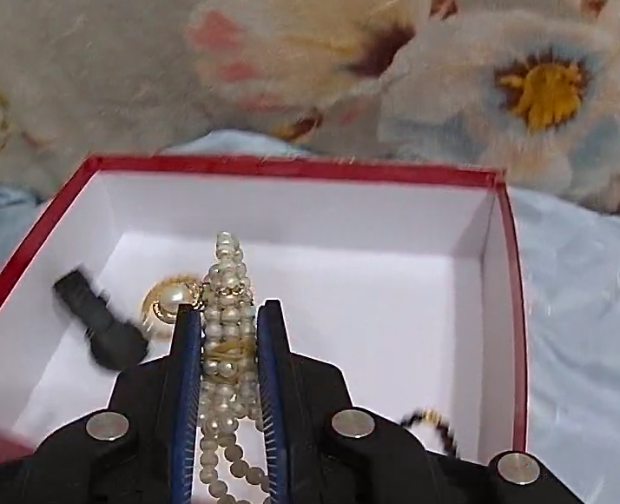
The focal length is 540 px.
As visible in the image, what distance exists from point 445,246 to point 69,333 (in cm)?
30.1

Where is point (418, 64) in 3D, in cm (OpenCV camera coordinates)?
(7.9, -12.7, 35.4)

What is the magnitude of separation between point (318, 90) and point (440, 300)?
0.586 feet

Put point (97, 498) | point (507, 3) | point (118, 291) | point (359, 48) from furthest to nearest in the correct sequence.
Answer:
point (118, 291)
point (359, 48)
point (507, 3)
point (97, 498)

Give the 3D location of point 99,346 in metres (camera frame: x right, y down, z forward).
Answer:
(-0.147, 0.070, 0.358)

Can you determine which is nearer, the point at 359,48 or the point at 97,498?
the point at 97,498

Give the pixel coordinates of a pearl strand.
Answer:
(227, 291)

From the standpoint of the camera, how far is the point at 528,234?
15.75 inches

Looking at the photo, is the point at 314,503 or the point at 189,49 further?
the point at 189,49

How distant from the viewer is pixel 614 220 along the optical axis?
42.0 centimetres

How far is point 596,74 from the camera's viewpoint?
32.1cm

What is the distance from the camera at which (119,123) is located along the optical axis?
0.450 m

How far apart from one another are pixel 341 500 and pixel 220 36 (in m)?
0.352

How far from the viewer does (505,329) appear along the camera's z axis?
0.993 ft

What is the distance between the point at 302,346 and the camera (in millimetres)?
375

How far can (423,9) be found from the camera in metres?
0.318

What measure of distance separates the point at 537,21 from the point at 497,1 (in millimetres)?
30

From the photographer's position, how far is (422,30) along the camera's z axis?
33.1cm
